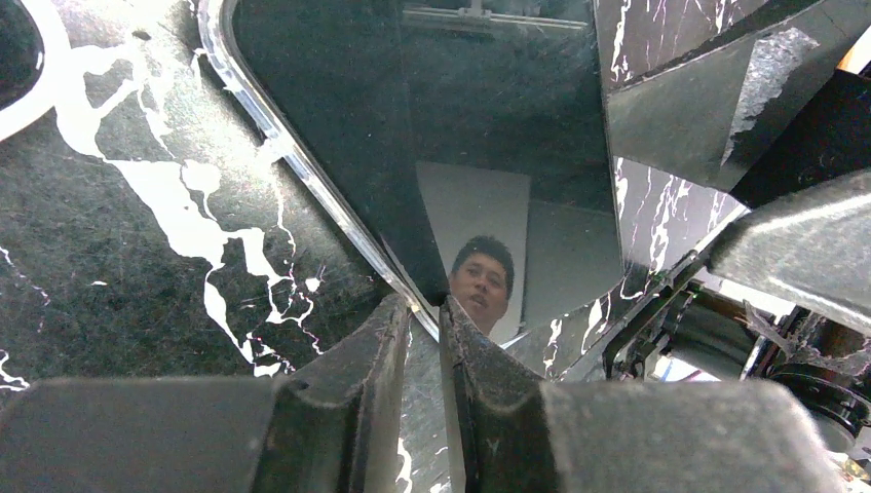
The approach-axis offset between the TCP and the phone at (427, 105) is twenty-seven millimetres.
